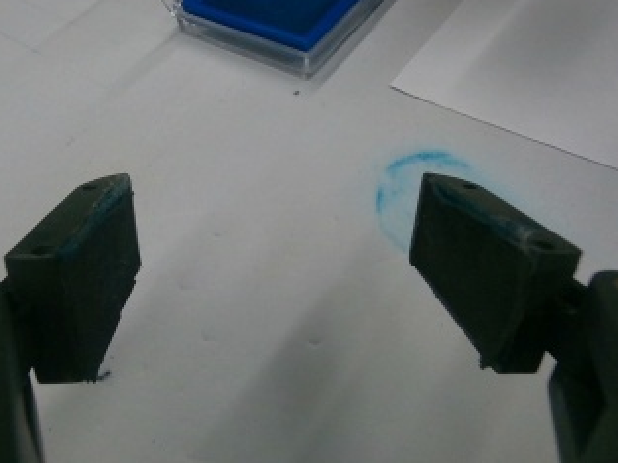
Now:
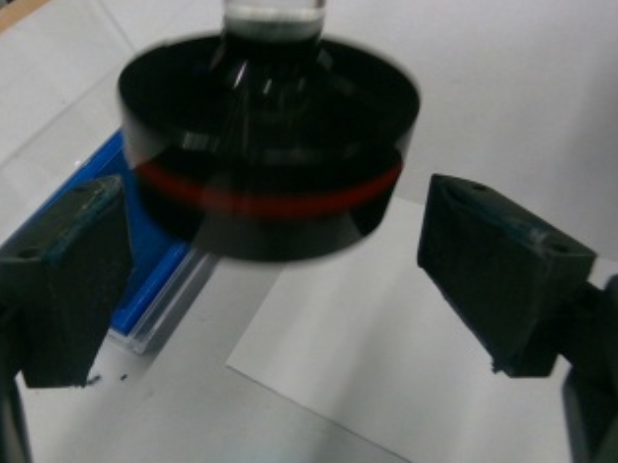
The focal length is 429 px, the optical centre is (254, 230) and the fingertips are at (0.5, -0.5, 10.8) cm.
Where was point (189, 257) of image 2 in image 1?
out of view
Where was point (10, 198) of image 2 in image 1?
out of view
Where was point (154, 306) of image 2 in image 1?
[330, 35]
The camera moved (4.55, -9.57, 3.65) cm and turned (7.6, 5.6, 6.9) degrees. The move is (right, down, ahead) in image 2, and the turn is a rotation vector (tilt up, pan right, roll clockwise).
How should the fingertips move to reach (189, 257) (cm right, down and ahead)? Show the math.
Same point in image 1: out of view, so can't triangulate
Estimated depth: about 18.6 cm
Right of the camera = (x - centre x) * depth / focal length = (189 - 254) * 18.6 / 429 = -2.8 cm
Down from the camera = (y - centre y) * depth / focal length = (257 - 230) * 18.6 / 429 = 1.2 cm
Offset = (right, down, depth) - fingertips = (-2.8, 1.2, 18.6) - (0.5, -0.5, 10.8) = (-3.3, 1.7, 7.8) cm
Is that point where the fingertips would close? no
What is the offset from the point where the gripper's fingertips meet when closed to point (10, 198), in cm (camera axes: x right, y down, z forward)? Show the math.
Same point in image 1: out of view, so can't triangulate
Estimated depth: about 22.9 cm
Right of the camera = (x - centre x) * depth / focal length = (10 - 254) * 22.9 / 429 = -13.0 cm
Down from the camera = (y - centre y) * depth / focal length = (198 - 230) * 22.9 / 429 = -1.7 cm
Offset = (right, down, depth) - fingertips = (-13.0, -1.7, 22.9) - (0.5, -0.5, 10.8) = (-13.5, -1.2, 12.1) cm
Is that point where the fingertips would close? no
